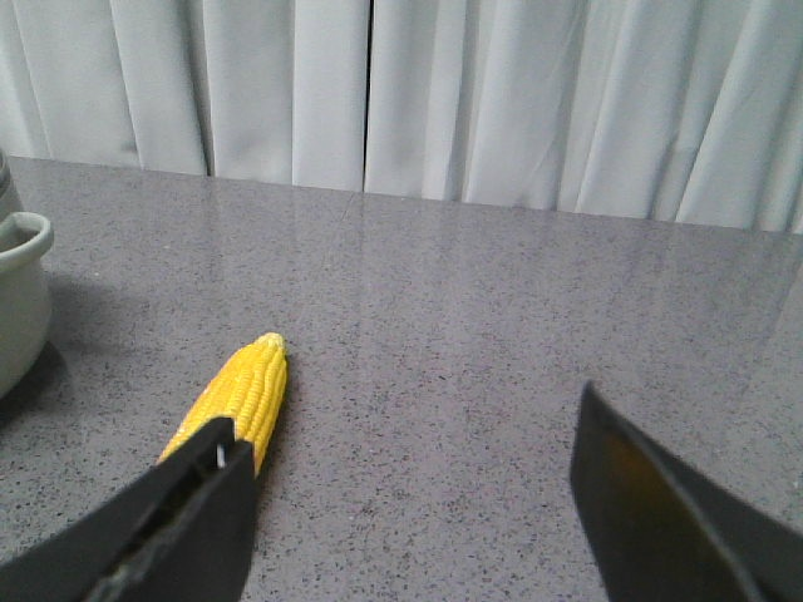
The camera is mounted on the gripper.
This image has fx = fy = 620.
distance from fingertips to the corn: 275 mm
